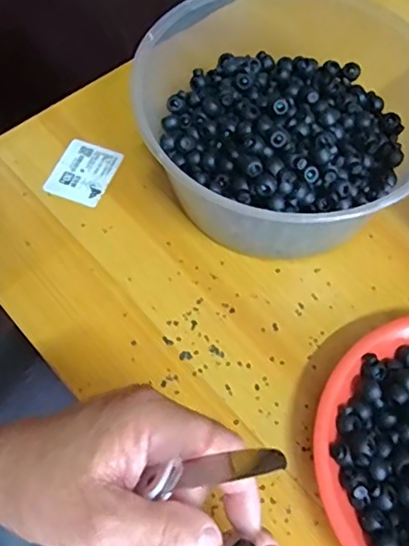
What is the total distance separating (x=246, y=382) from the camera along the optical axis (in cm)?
41.4

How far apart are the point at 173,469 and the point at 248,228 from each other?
7.80 inches

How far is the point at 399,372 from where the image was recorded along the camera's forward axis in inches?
15.33

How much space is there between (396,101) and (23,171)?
31.7 centimetres

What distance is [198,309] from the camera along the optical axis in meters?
0.439

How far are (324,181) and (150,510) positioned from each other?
0.891ft

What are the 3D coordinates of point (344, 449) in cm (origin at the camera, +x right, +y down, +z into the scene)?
(8.9, 11.2, 36.7)

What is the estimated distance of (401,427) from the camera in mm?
375

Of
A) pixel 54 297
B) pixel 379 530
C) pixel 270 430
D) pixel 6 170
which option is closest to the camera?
pixel 379 530

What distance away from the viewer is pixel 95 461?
258 millimetres

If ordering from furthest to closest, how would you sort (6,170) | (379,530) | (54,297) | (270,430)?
(6,170)
(54,297)
(270,430)
(379,530)

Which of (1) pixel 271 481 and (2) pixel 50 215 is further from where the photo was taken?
(2) pixel 50 215

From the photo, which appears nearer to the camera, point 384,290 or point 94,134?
point 384,290

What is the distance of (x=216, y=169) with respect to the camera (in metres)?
0.441

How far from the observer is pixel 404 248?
465 millimetres

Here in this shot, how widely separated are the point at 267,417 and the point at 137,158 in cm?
24.4

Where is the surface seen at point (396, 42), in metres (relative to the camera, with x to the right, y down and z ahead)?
(0.153, -0.184, 0.452)

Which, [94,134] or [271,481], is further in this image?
[94,134]

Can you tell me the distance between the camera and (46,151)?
1.638 feet

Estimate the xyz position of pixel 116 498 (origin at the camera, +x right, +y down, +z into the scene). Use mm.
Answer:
(-38, 98, 256)

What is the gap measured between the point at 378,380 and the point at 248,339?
0.096 m

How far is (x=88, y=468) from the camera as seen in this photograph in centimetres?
25.6

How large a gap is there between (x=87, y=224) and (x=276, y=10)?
0.235 meters
